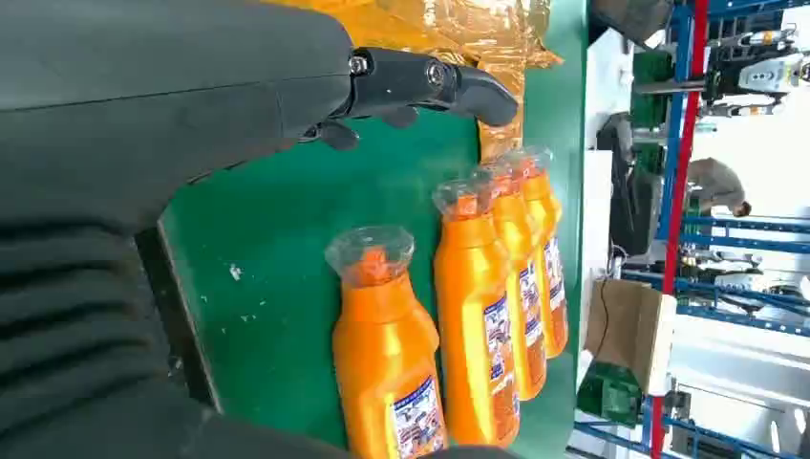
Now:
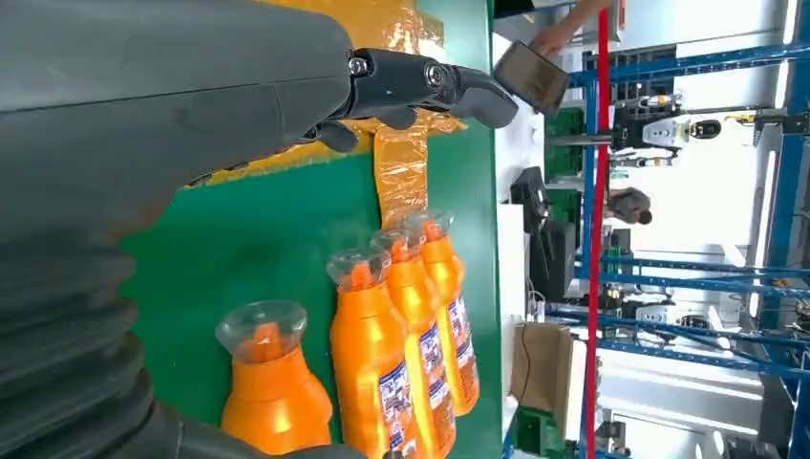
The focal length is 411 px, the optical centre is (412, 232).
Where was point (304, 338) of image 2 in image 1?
[410, 267]
